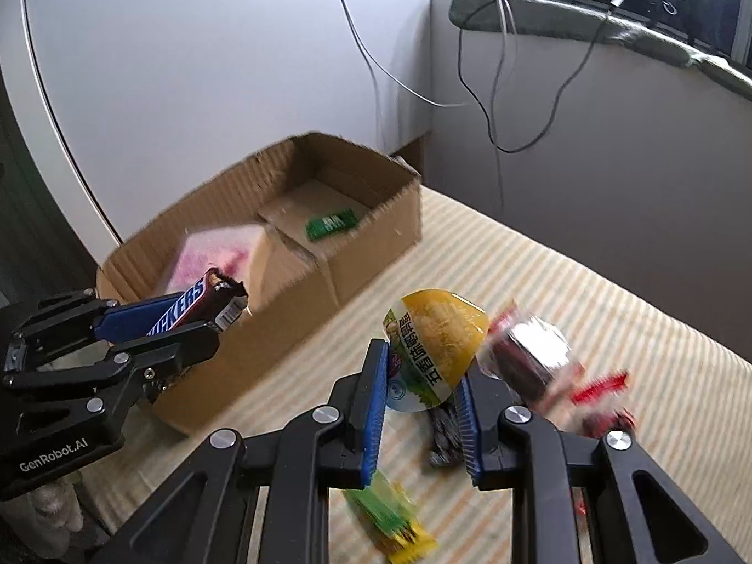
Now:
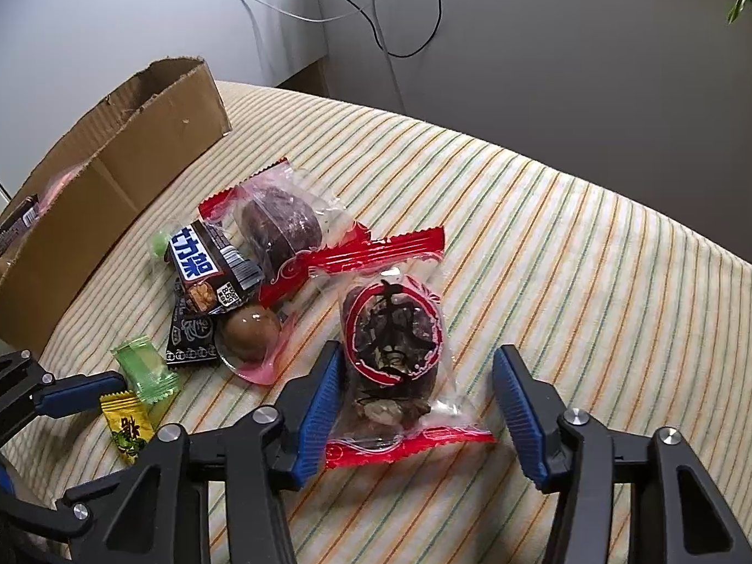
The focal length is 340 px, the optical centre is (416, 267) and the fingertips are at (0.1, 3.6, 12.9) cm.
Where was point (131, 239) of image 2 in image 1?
[333, 335]
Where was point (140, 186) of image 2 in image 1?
[348, 285]
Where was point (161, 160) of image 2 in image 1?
[370, 264]
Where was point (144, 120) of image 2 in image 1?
[373, 229]
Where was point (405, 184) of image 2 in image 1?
[566, 320]
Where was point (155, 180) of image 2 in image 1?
[359, 280]
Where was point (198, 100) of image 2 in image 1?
[409, 213]
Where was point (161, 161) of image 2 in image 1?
[370, 265]
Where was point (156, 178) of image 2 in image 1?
[361, 278]
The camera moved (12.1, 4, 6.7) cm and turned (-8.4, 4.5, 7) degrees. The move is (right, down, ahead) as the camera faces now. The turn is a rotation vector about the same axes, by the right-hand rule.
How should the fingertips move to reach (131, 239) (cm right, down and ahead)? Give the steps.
In image 1: (333, 335)
Lens distortion: too large to triangulate
Estimated depth ~ 17.0 cm
Right of the camera ~ -19.5 cm
Down from the camera ~ -1.9 cm
From the fingertips = (right, down, depth) - fingertips = (-19.5, -1.9, 17.0) - (0.1, 3.6, 12.9) = (-19.6, -5.5, 4.1) cm
If I closed now, would that point be between the fingertips? no
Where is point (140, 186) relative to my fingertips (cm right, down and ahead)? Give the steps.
In image 1: (348, 285)
Lens distortion: too large to triangulate
Estimated depth ~ 16.9 cm
Right of the camera ~ -18.8 cm
Down from the camera ~ -5.5 cm
From the fingertips = (right, down, depth) - fingertips = (-18.8, -5.5, 16.9) - (0.1, 3.6, 12.9) = (-18.9, -9.1, 4.0) cm
If I closed now, would that point be between the fingertips? no
